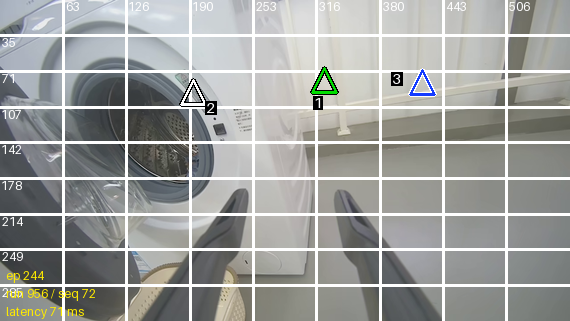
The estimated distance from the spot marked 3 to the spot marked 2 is 127 centimeters.
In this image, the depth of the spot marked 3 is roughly 118 centimeters.
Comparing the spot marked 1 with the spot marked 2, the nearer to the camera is the spot marked 2.
